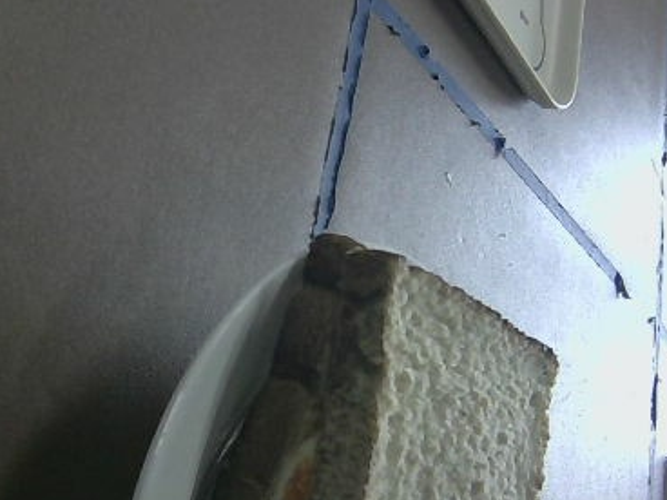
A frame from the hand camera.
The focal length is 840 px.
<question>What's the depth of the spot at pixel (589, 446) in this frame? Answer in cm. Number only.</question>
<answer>47.9</answer>
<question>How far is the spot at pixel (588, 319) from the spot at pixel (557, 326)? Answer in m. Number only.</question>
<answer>0.049</answer>
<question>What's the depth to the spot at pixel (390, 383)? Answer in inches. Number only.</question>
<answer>7.7</answer>
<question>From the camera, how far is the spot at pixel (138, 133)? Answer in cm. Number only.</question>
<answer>22.2</answer>
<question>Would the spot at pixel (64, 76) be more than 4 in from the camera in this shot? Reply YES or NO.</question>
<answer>YES</answer>
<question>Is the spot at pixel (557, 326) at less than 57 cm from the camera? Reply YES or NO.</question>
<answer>YES</answer>
